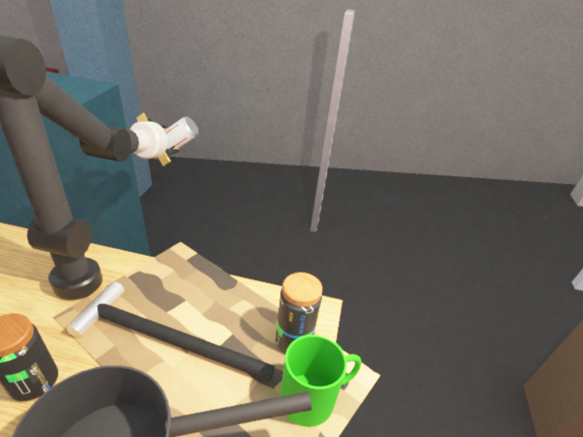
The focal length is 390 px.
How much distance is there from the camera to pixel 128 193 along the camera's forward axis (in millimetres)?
1703

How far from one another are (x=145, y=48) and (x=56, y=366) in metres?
2.51

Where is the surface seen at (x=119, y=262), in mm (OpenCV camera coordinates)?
(-349, 89, 775)

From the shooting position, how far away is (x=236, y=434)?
52.1 centimetres

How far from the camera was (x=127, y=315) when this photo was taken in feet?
2.09

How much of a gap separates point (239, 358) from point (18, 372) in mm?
297

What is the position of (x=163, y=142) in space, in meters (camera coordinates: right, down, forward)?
(-0.292, -0.172, 0.897)

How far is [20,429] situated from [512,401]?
1.83 metres

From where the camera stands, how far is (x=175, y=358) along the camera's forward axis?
0.61 metres

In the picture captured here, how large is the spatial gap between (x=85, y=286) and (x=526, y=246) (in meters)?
2.67

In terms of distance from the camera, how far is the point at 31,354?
1.631 feet

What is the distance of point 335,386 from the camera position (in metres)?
0.49

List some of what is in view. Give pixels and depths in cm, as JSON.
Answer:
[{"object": "hammer", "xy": [163, 334], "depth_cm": 61.7}, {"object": "jar", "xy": [298, 309], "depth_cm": 56.1}, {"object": "mug", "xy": [316, 370], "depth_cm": 59.0}]

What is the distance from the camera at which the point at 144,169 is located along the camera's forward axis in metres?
2.58

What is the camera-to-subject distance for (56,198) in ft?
1.94
